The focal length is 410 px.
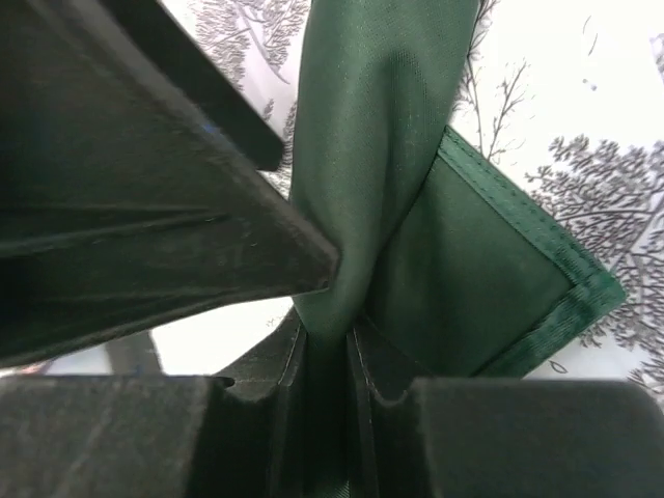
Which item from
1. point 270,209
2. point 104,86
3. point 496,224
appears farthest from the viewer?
point 496,224

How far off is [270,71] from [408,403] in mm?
168

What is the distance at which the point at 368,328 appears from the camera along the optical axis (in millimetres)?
109

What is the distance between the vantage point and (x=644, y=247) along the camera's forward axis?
9.0 cm

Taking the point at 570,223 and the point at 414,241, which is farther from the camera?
the point at 414,241

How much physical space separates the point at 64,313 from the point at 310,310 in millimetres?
60

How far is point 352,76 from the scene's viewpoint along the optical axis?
0.362 feet

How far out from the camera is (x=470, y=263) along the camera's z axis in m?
0.116

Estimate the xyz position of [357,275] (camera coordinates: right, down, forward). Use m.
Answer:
(0.007, 0.006, 0.114)

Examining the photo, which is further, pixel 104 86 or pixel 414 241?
pixel 414 241

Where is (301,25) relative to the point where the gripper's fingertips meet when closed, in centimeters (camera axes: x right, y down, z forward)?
(-1.1, -10.9, 1.0)

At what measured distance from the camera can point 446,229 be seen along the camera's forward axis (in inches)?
4.74

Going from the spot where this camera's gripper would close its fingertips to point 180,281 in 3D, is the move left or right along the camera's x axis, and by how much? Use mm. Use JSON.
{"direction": "left", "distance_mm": 32}

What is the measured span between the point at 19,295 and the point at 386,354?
0.076m

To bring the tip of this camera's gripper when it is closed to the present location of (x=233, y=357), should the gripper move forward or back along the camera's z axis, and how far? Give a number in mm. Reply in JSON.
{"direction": "forward", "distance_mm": 72}

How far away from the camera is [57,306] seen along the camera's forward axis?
0.081m

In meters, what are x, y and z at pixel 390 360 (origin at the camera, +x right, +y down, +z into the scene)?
(0.012, 0.023, 0.087)

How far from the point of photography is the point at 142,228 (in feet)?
0.250

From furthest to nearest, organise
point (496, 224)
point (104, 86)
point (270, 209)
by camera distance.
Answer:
point (496, 224) > point (270, 209) > point (104, 86)

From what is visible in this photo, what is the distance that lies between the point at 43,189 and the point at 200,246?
0.029 meters

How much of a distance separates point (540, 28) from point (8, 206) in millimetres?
122

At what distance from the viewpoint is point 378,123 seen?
0.112 meters

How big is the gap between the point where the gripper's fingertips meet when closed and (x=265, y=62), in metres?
0.109

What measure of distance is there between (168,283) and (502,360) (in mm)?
89

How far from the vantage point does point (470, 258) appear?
0.116 metres

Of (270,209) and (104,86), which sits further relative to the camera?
(270,209)

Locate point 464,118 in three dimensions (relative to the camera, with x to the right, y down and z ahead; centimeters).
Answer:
(3.8, -3.9, 11.7)
